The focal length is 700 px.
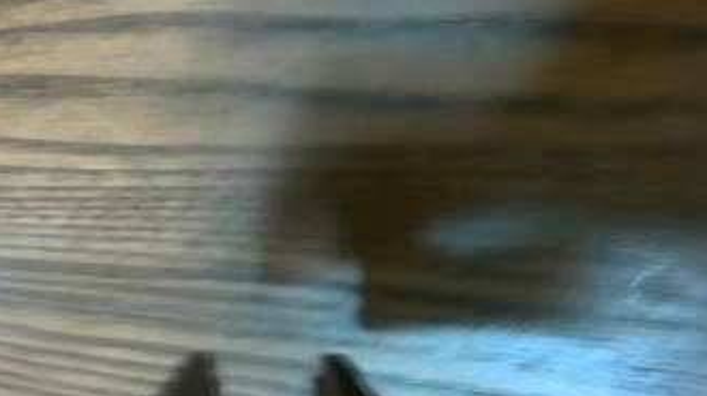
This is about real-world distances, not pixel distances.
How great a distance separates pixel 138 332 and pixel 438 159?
0.064 m

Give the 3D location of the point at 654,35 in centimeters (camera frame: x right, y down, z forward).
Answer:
(3.3, -1.8, 8.0)

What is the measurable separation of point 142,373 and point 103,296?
0.054 feet

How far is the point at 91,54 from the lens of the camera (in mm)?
99

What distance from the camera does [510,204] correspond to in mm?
93

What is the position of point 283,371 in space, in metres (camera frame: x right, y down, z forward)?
(-0.012, 0.028, 0.116)

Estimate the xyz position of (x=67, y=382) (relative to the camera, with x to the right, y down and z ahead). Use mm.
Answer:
(-56, 36, 133)

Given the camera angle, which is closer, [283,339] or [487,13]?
[487,13]

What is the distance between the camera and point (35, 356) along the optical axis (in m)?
0.132

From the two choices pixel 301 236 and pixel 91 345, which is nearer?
pixel 301 236

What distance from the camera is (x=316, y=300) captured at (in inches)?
4.27

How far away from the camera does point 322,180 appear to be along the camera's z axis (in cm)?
9.9

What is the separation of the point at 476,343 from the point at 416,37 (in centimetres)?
4.5

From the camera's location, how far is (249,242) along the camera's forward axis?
0.350 ft

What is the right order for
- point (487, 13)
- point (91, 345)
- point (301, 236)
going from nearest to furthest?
point (487, 13) < point (301, 236) < point (91, 345)

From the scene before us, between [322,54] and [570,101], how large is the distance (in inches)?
1.22

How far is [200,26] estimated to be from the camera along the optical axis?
93mm

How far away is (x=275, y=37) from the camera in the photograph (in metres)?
0.091

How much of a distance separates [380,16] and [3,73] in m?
0.062

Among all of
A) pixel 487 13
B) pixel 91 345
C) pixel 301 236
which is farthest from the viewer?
pixel 91 345

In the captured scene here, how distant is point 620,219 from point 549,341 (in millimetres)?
21

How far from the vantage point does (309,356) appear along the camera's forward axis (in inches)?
4.47
